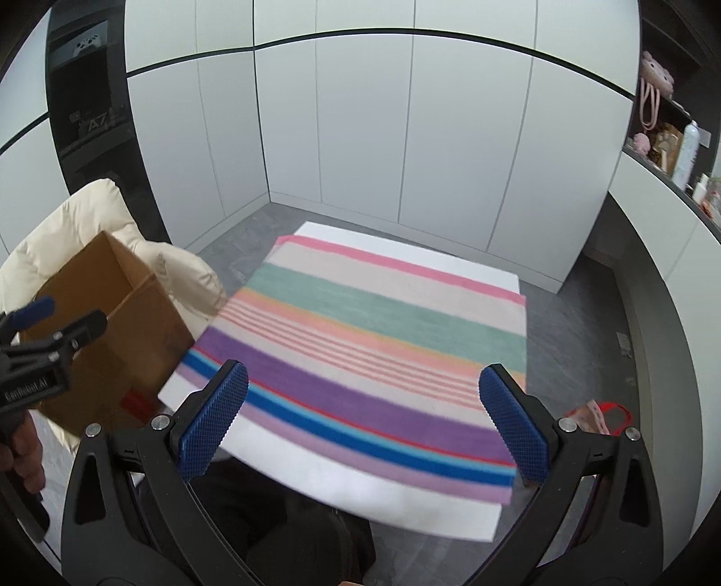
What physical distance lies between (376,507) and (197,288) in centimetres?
49.8

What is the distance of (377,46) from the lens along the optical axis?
2.759ft

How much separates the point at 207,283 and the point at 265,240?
3.256 ft

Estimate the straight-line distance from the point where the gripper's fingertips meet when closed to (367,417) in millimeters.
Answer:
270

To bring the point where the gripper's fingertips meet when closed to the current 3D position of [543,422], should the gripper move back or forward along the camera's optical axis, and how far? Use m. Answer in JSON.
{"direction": "back", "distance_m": 0.066}

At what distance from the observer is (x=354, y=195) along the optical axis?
1.42 metres

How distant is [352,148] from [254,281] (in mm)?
976

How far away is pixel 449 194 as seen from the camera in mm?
1165

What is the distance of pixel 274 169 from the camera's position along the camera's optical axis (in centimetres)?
155.7

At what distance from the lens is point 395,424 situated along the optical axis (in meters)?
0.35

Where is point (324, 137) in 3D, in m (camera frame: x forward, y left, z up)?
(1.262, 0.187, 0.744)

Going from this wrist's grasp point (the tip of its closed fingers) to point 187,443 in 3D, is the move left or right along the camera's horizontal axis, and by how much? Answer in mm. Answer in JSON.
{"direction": "left", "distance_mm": 51}

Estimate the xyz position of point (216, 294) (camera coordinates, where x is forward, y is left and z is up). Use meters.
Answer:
(0.503, 0.291, -0.020)

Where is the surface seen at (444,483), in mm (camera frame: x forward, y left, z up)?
(280, -108, -260)

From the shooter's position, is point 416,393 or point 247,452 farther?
point 416,393

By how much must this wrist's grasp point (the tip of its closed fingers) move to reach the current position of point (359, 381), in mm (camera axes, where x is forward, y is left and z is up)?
(267, 4, -109)

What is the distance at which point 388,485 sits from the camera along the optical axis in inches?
11.17

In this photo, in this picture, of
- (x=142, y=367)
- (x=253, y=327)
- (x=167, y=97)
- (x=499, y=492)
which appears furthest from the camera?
(x=167, y=97)

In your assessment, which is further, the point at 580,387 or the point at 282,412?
the point at 580,387

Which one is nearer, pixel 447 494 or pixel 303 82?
pixel 447 494

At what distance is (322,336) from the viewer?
1.488 feet

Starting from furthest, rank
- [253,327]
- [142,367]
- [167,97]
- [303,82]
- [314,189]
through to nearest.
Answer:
[314,189] > [303,82] > [167,97] > [253,327] > [142,367]

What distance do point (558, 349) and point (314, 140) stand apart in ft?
5.04

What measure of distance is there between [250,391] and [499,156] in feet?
3.75

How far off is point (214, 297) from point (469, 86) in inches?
43.50

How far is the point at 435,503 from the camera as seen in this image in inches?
10.28

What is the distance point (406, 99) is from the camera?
3.167ft
